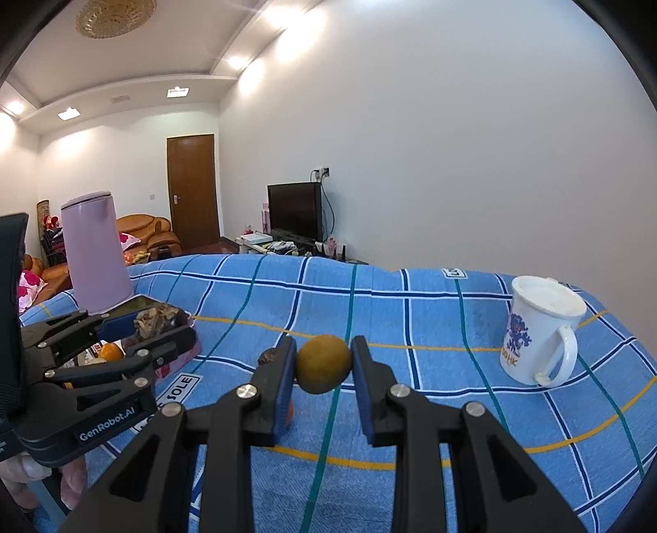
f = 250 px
If I'm looking through this camera, how far away is the spot at column 372, row 194, in meters?

1.5

Tell me the distance from the viewpoint to the spot at column 435, row 99. (in meters)

1.0

How far apart, point to point, are the spot at column 435, row 99 and the spot at column 179, row 99, in meters?

4.3

Quick check: how far is the spot at column 282, row 108 from the spot at column 307, row 455, in meters?

2.7

Nearer to camera: the spot at column 407, row 156, or the spot at column 307, row 455?

spot at column 307, row 455

